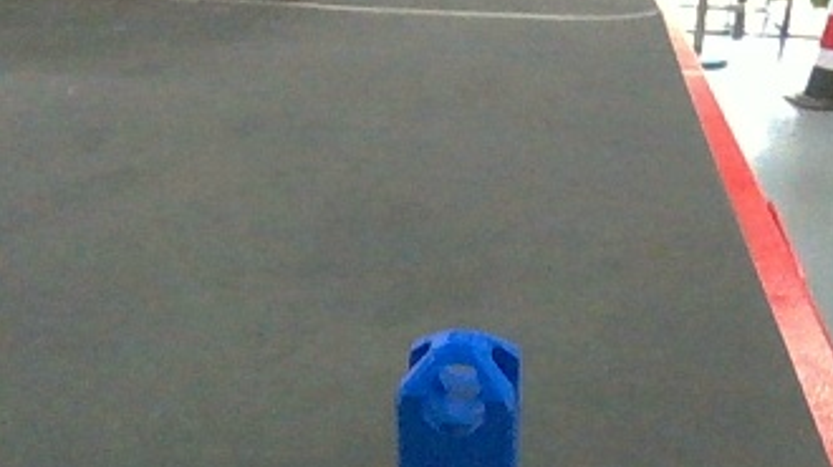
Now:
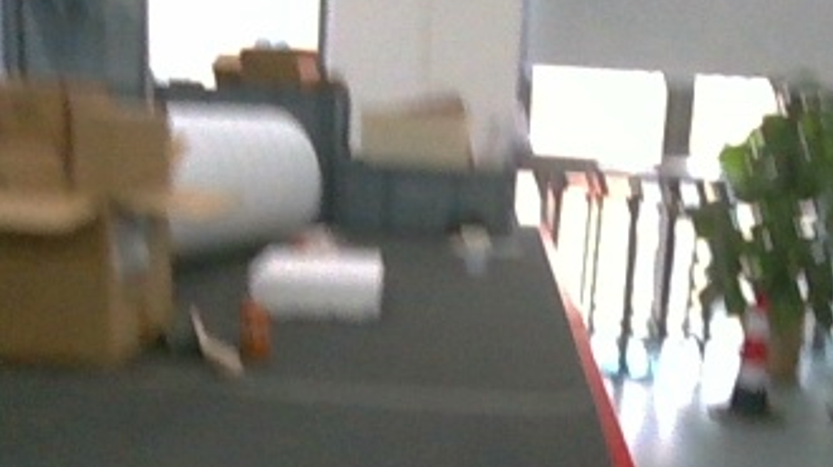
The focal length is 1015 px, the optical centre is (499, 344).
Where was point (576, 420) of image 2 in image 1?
[649, 40]
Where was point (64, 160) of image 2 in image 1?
out of view
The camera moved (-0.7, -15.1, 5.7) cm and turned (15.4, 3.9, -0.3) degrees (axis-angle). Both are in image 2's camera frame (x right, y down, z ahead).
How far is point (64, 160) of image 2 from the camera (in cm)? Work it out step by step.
In image 1: out of view, so can't triangulate
Depth ~ 148.7 cm
